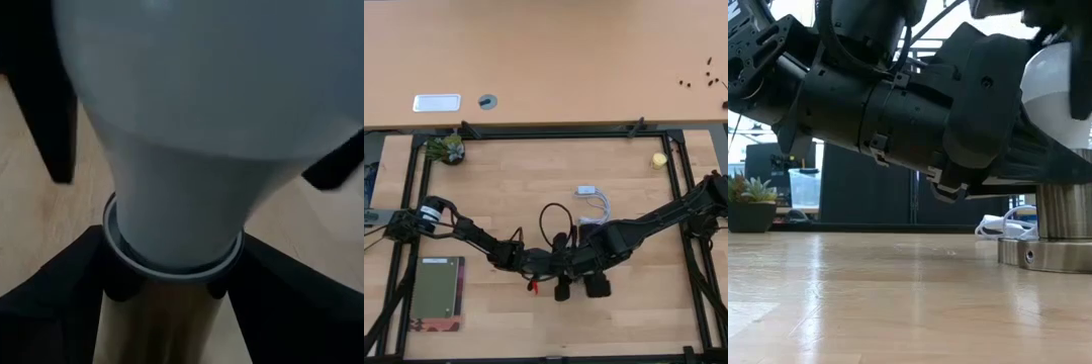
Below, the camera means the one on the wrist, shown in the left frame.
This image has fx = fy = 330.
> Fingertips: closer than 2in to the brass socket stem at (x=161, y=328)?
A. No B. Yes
B. Yes
